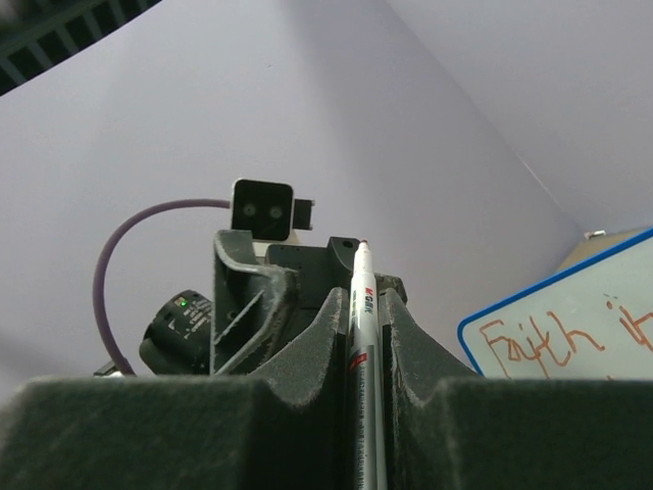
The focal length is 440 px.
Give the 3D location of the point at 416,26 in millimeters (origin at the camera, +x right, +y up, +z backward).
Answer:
(187, 451, -901)

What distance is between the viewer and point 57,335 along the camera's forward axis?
74.7 centimetres

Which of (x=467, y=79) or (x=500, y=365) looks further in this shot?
(x=467, y=79)

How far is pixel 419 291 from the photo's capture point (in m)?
0.852

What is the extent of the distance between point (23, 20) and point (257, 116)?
97.90 inches

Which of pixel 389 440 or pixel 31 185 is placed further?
pixel 31 185

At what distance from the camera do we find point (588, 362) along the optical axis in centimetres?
33.9

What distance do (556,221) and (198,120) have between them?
758 millimetres

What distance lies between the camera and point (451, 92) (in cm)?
92.3

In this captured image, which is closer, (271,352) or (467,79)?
(271,352)

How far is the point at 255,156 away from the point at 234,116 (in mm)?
84

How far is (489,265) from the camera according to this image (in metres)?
0.883

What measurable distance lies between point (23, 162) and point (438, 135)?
29.29 inches

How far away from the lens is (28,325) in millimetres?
742

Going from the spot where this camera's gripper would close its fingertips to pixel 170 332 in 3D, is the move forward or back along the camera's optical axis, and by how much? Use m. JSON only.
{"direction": "forward", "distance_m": 0.172}

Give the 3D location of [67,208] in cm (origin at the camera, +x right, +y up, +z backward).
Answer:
(-42.6, 6.0, -77.5)

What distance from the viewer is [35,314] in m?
0.745

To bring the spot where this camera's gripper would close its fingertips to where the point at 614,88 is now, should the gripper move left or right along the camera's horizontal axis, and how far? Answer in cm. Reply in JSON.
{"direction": "right", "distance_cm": 43.1}

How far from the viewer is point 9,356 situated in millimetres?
732

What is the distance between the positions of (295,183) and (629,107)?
0.571m

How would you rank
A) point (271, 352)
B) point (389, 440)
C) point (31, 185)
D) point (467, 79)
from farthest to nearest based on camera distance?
point (467, 79)
point (31, 185)
point (271, 352)
point (389, 440)

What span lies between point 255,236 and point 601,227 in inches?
32.56

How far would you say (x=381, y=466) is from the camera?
89mm

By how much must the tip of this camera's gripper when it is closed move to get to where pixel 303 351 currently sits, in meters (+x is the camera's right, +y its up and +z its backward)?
(-0.018, 0.002, 0.040)

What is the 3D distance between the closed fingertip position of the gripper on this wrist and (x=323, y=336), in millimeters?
34

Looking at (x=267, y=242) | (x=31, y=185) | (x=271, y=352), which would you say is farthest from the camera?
(x=31, y=185)

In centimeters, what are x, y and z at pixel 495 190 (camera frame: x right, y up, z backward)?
(35.8, 11.6, -90.9)
